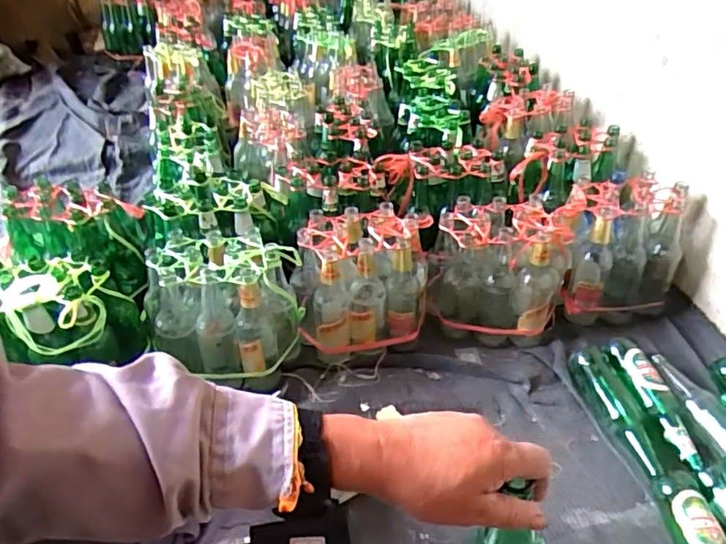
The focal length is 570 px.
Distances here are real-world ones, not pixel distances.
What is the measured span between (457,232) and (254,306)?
1.323ft

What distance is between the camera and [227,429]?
380mm

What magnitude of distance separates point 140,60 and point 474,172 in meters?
1.51

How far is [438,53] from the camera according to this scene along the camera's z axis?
68.03 inches

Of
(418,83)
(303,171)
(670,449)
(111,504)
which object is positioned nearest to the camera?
(111,504)

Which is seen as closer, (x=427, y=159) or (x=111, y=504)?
(x=111, y=504)

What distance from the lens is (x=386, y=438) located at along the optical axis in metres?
0.41

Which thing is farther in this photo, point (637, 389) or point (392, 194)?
point (392, 194)

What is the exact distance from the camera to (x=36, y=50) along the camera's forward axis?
7.310 feet

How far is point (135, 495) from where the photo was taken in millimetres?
356

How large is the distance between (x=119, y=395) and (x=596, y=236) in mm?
976

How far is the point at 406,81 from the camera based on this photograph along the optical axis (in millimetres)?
1659

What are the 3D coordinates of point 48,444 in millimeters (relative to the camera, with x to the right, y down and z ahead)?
(-186, 102, 335)

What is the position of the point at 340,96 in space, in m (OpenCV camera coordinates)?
(-0.062, -0.485, 1.567)

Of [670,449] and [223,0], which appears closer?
[670,449]

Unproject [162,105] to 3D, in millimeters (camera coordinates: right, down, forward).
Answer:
(-527, -439, 1493)

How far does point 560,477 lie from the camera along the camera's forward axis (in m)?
0.96

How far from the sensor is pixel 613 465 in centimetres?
95.8

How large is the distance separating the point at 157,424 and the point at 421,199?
1.07m

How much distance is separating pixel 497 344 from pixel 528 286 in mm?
143

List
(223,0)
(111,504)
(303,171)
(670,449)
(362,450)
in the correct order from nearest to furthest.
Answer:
(111,504) < (362,450) < (670,449) < (303,171) < (223,0)

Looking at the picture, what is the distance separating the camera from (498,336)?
1.17m

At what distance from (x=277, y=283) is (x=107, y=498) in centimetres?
71.7
